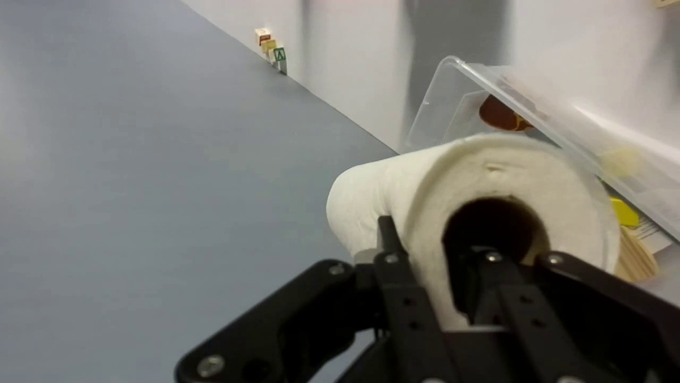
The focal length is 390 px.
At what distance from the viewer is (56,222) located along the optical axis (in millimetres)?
561

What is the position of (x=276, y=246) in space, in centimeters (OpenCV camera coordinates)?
(-9.4, 7.4, 55.7)

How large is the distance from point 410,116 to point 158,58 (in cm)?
73.3

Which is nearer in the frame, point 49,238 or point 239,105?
point 49,238

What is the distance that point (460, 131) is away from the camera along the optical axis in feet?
1.796

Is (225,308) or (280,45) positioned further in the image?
(280,45)

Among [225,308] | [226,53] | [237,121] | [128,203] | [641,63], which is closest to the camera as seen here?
[641,63]

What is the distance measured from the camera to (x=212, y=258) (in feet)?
1.751

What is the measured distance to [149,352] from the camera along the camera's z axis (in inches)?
17.00

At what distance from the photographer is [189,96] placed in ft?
2.894

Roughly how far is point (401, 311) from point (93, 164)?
729 millimetres

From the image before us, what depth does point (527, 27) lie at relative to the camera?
1.542 feet

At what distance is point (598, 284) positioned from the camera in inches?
4.30

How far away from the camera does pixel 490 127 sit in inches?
21.68

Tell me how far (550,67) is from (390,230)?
422 mm

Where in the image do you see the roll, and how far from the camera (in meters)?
(494, 165), 0.142 meters

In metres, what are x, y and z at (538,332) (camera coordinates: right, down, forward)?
(0.043, 0.030, 0.085)

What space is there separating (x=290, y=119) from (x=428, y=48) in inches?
13.33
